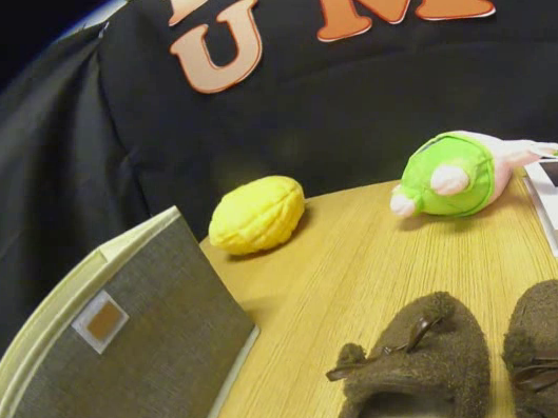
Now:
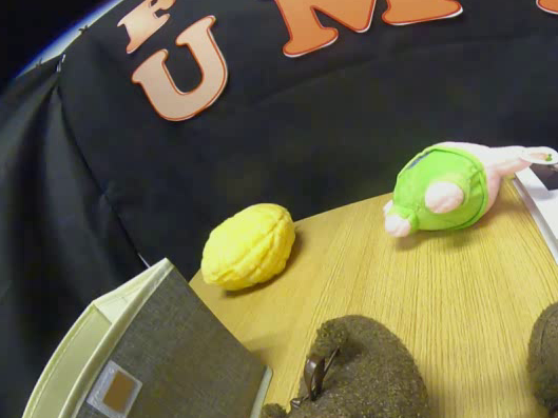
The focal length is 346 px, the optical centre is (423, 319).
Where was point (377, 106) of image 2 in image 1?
[402, 95]
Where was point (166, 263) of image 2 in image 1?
[174, 211]
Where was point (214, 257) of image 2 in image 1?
[223, 220]
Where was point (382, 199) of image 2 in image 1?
[393, 183]
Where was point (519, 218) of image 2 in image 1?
[523, 212]
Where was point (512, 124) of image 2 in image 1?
[531, 126]
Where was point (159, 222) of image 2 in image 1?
[176, 187]
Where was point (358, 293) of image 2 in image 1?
[355, 265]
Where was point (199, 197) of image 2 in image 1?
[218, 166]
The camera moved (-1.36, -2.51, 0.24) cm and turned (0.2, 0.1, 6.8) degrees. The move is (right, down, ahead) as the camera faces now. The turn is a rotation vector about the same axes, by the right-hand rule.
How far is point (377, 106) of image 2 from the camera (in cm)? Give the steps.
In image 1: (402, 95)
Lens distortion: too large to triangulate
Depth by eye ≈ 55.6 cm
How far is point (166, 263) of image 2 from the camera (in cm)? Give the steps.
In image 1: (174, 211)
Lens distortion: too large to triangulate
Depth by eye ≈ 20.6 cm
